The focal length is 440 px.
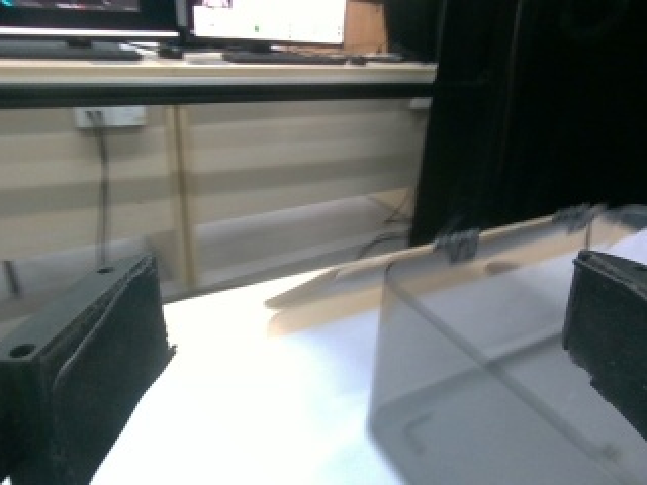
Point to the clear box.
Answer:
(538, 342)

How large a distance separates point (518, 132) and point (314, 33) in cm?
83.2

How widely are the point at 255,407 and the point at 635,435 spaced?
8.49 inches

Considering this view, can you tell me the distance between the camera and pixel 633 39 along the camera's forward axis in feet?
3.729

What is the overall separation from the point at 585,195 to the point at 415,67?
27.74 inches

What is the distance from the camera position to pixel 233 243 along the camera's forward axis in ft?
6.045

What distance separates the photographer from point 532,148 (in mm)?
1423

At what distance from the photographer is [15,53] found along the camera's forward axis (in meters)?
1.173

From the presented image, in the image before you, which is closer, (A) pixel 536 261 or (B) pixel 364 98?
(A) pixel 536 261

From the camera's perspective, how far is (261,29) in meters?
1.557

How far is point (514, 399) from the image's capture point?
0.143 meters

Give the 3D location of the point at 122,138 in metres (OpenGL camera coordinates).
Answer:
(-0.549, 0.285, -1.191)

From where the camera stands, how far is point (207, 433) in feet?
0.758

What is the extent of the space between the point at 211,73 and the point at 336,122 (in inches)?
19.75

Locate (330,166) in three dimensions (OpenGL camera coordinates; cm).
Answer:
(2.6, 27.9, -161.9)

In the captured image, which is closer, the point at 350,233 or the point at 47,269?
the point at 47,269

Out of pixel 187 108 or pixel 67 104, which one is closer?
pixel 67 104

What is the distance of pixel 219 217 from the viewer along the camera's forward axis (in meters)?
1.482
